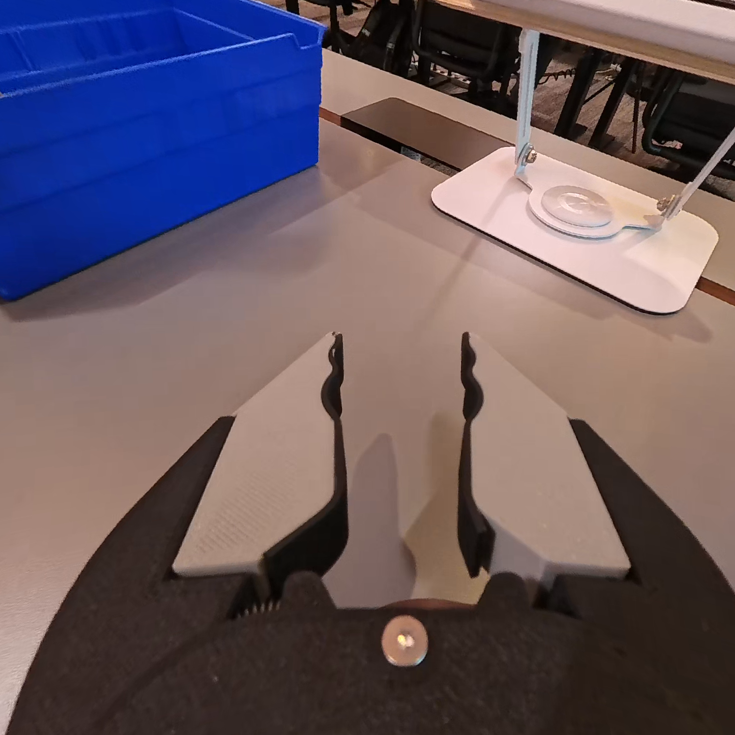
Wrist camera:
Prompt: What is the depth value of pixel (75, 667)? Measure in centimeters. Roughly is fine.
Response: That's 5 cm.

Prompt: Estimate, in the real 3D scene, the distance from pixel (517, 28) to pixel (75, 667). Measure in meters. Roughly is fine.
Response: Estimated: 2.23 m.

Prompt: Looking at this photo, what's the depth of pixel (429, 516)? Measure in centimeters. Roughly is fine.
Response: Pixel (429, 516) sits about 18 cm away.

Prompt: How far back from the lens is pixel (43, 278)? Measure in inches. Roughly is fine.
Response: Its depth is about 11 in.

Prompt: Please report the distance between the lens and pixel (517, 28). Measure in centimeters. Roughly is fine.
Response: Somewhere near 160 cm.

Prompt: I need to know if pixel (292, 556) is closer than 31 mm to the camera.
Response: No.

